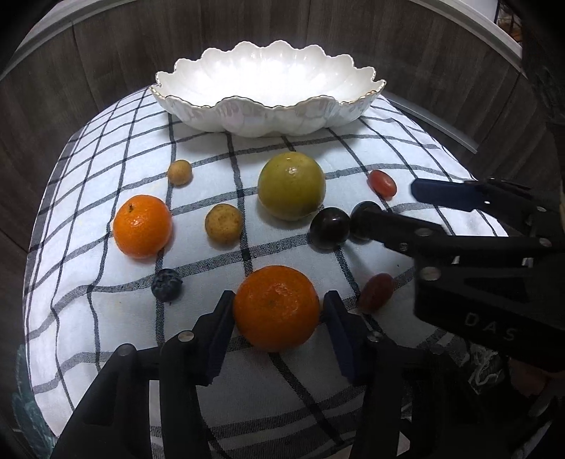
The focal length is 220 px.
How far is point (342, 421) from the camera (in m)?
0.09
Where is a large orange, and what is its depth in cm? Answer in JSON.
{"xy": [275, 303], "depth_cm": 9.4}
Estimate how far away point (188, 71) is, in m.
0.23
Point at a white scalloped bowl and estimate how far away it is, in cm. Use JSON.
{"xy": [250, 90], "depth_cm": 27.3}
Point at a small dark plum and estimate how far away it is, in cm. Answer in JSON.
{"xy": [328, 233], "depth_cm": 13.5}
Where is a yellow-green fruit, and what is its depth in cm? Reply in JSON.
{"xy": [291, 185], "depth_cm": 13.0}
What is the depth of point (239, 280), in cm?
13.5
